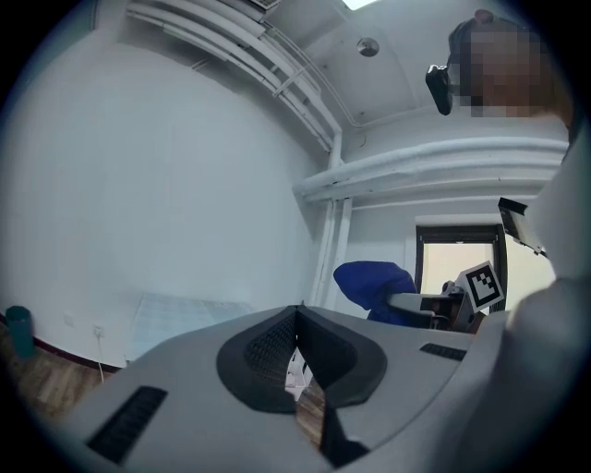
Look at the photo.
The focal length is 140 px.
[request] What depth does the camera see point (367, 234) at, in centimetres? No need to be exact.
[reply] 130 cm
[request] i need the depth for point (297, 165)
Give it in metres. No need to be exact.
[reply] 1.58 m
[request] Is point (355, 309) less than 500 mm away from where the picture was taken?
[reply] no
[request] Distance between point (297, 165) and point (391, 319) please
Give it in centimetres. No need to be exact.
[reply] 172 cm
